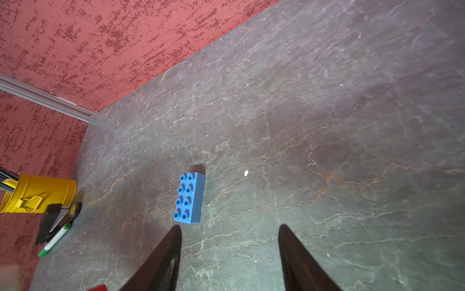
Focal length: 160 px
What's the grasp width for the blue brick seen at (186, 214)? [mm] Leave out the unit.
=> 37
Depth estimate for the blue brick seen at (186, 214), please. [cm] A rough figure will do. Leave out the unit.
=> 22
